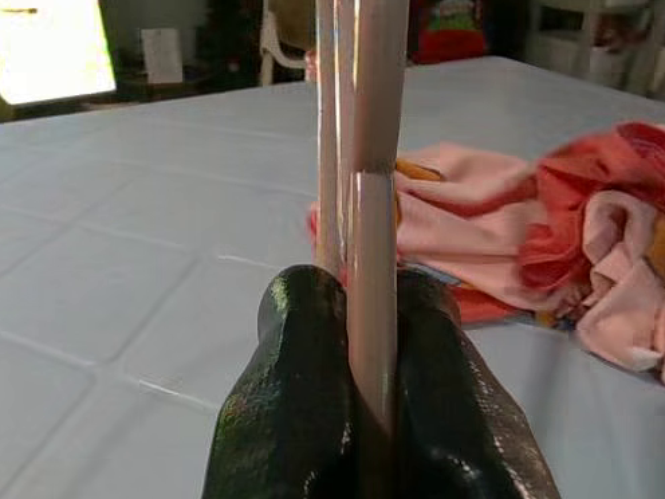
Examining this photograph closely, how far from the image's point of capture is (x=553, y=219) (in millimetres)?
287

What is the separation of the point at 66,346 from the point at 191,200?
6.76 inches

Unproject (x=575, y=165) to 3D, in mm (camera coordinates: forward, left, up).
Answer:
(283, -125, 43)

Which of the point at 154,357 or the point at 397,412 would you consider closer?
the point at 397,412

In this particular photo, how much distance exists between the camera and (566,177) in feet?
0.94

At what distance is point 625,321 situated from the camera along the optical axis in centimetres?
24.4

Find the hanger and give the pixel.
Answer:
[368, 105]

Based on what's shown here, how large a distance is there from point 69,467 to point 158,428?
36mm

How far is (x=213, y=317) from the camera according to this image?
286 mm

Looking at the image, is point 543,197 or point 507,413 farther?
point 543,197

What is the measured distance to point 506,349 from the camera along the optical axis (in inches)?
9.96

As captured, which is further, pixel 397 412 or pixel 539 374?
pixel 539 374

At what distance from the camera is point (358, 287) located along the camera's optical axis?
72mm

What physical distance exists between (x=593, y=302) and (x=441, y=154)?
0.16 metres

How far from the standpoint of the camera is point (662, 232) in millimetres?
257

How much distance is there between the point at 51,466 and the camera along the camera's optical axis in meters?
0.21

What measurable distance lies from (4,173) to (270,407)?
1.632 feet

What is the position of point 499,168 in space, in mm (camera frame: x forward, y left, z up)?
(366, -111, 54)
